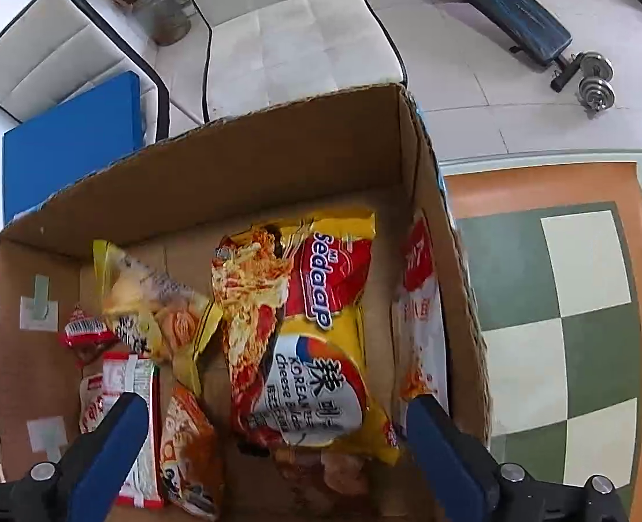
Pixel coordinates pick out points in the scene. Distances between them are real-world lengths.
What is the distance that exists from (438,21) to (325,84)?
2.892ft

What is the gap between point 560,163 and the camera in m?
0.232

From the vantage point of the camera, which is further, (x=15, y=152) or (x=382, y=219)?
(x=15, y=152)

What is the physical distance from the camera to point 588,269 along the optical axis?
213 mm

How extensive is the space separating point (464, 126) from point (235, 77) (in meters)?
0.692

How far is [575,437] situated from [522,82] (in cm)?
120.9

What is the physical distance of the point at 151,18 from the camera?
1.289 metres

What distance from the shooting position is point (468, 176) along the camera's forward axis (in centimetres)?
24.8

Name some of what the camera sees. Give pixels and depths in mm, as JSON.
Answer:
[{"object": "cardboard box", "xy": [429, 149], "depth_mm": 136}]

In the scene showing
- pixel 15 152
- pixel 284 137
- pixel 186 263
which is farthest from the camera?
pixel 15 152

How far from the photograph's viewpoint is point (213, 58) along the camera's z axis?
0.724 metres

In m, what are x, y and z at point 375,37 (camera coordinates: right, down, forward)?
(0.123, -0.467, 0.630)

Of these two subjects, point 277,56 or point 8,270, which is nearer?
point 8,270

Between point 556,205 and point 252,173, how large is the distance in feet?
0.726

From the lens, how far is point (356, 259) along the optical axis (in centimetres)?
20.9

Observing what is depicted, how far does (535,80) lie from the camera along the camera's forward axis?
0.973 meters

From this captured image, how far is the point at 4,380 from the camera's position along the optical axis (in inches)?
7.48

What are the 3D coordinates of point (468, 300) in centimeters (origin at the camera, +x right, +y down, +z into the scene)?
(5.5, 1.3, 12.4)
